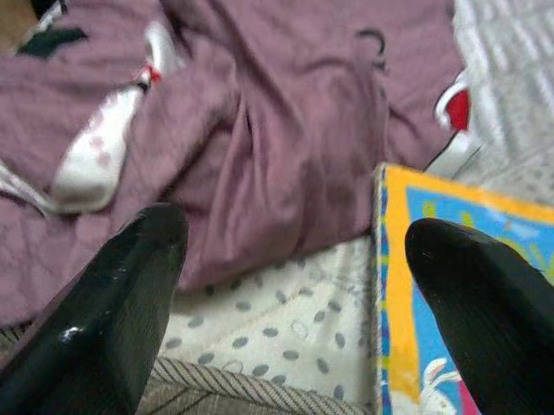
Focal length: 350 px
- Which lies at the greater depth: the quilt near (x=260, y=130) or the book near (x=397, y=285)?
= book
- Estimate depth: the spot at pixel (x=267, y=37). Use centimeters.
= 20.2
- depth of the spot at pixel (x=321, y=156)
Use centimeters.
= 17.9
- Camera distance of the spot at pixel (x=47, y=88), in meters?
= 0.207
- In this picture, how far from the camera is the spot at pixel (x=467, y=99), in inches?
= 11.6
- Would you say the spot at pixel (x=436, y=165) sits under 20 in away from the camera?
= yes
